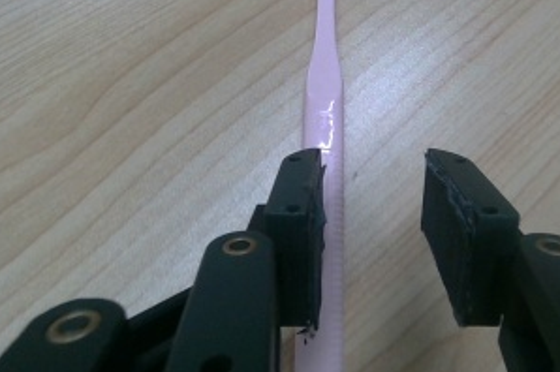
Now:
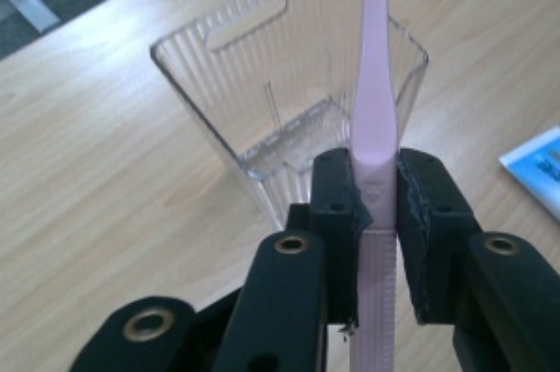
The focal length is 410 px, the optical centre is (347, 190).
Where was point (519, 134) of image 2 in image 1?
out of view
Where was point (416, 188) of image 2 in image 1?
on the gripper
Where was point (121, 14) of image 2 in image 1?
out of view
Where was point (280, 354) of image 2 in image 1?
on the gripper
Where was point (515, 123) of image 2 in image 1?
out of view
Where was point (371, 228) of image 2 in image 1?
moved
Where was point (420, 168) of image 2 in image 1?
on the gripper
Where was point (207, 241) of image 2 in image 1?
out of view
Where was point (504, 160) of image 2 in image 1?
out of view
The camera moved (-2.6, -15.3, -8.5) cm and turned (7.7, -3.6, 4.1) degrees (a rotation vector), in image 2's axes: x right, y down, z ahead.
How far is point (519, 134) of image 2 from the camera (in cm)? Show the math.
Same point in image 1: out of view, so can't triangulate
Depth by eye: about 31.1 cm
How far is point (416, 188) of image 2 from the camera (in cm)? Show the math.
Same point in image 1: it moves with the camera, so can't triangulate
Depth by eye: about 8.9 cm
